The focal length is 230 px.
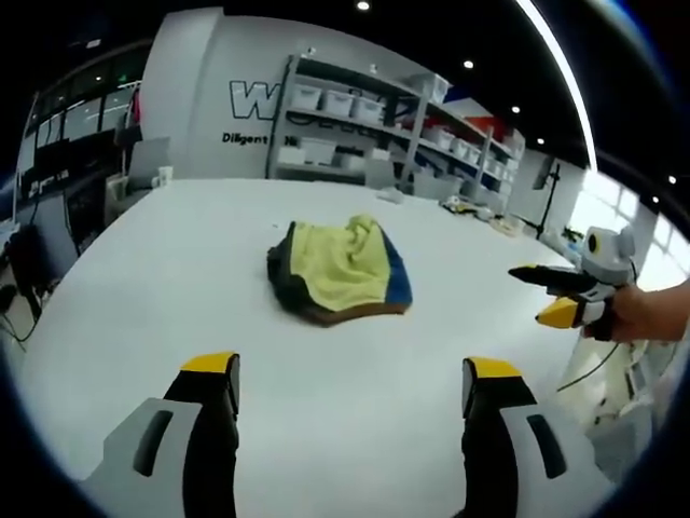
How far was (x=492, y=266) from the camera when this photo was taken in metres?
0.606

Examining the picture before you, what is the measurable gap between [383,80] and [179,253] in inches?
99.39

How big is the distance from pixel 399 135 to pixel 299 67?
4.416 feet

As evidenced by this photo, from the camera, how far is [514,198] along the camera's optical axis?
417.6 cm

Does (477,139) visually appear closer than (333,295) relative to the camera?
No

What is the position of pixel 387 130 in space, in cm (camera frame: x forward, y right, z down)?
(215.1, 40.9, -136.6)

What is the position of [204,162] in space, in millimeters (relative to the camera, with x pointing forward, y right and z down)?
(2032, -1626, -1074)

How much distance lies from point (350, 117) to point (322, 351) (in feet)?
7.895

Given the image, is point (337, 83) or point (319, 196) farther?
point (337, 83)

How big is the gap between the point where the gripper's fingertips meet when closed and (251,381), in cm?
13.4

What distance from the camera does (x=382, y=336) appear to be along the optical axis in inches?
11.30

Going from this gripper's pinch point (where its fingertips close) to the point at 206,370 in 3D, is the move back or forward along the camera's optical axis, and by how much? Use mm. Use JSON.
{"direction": "back", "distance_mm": 46}

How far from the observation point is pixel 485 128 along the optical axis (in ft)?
11.632

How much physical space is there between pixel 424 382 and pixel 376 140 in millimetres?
3159

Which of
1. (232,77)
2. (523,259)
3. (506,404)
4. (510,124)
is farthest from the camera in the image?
(510,124)

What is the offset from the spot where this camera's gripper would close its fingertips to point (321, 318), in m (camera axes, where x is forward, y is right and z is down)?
(0.164, -0.033, 0.028)

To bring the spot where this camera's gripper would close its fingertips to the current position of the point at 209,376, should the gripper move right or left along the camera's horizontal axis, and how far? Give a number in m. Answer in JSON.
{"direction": "left", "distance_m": 0.057}

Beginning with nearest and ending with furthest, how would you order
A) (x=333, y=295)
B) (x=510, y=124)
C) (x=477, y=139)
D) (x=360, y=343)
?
1. (x=360, y=343)
2. (x=333, y=295)
3. (x=477, y=139)
4. (x=510, y=124)

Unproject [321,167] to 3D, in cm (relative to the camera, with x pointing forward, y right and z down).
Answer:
(214.3, -27.2, -89.7)

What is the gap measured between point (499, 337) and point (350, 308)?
26.5cm

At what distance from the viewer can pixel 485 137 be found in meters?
2.856

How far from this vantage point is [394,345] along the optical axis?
0.275m

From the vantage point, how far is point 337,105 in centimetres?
188.6

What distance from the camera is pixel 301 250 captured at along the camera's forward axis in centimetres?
35.8

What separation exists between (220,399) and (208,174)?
9.069 feet

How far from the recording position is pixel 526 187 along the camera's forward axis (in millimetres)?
3999

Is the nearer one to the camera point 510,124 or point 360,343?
point 360,343
